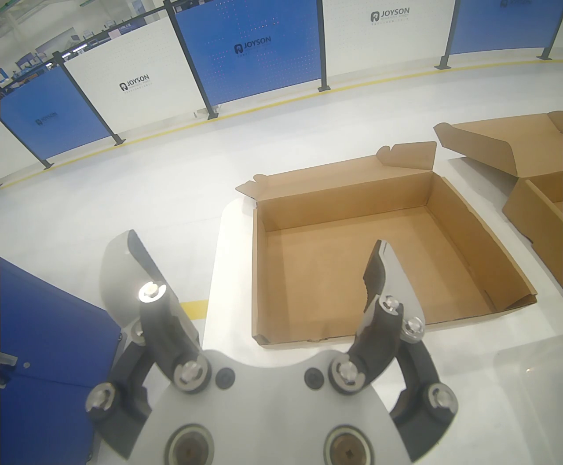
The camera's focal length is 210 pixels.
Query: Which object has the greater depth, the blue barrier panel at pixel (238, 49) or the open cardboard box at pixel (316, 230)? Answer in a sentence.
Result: Between the blue barrier panel at pixel (238, 49) and the open cardboard box at pixel (316, 230), the more distant from the lens is the blue barrier panel.
